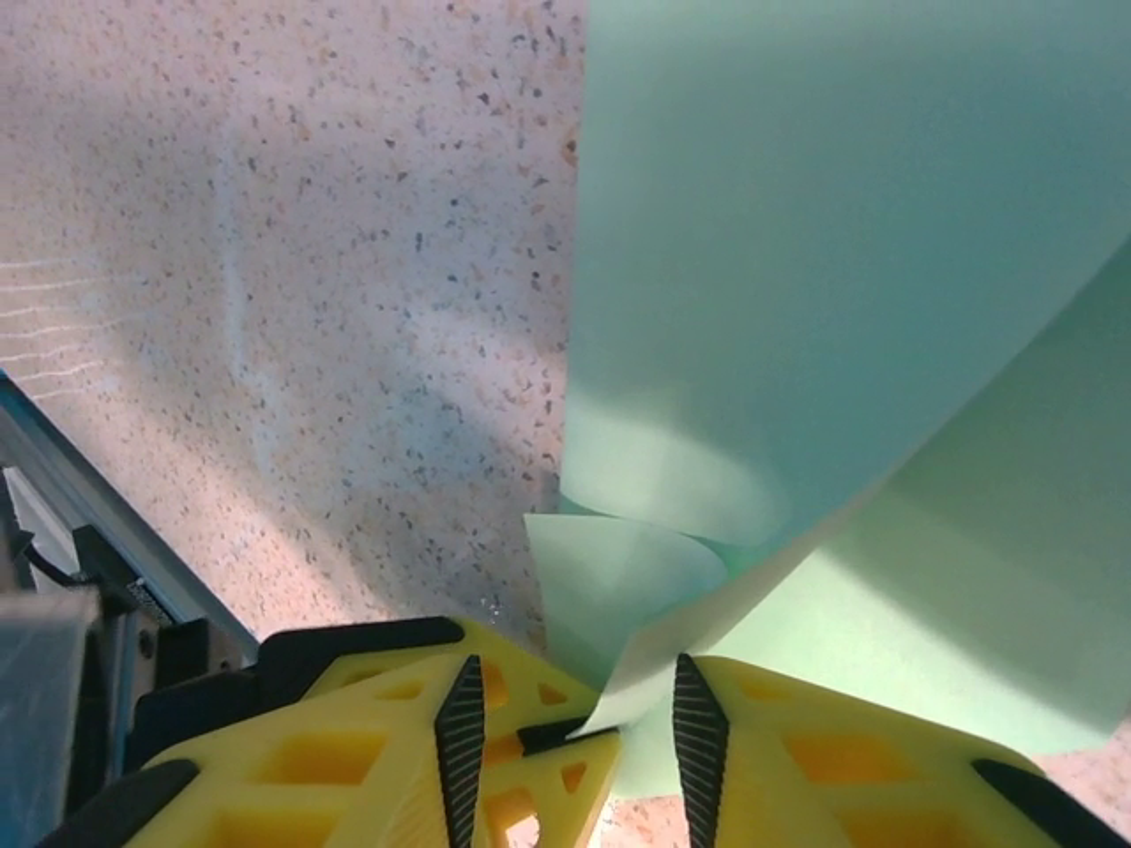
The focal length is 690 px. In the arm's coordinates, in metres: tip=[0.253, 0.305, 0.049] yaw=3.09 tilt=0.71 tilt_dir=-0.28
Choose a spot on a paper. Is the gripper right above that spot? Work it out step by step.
Paper: at (845, 202)
Going straight down, the gripper lands at: (725, 569)
Offset right in the image: about 0.015 m
Offset up in the image: about 0.062 m
Image right, in the arm's axes = (cos(yaw), sin(yaw)) = (cos(3.09), sin(3.09)) = (-0.999, 0.052)
Image up, in the arm's axes = (-sin(yaw), cos(yaw)) = (-0.052, -0.999)
Move = offset right * image right + offset up * image up = 0.015 * (-0.999, 0.052) + 0.062 * (-0.052, -0.999) = (-0.018, -0.061) m
Target = tip + move = (0.253, 0.305) + (-0.018, -0.061) = (0.235, 0.244) m
Distance to move = sqrt((-0.018)^2 + (-0.061)^2) = 0.064 m
Lined up (within 0.02 m)? 0.064 >= 0.02, so no
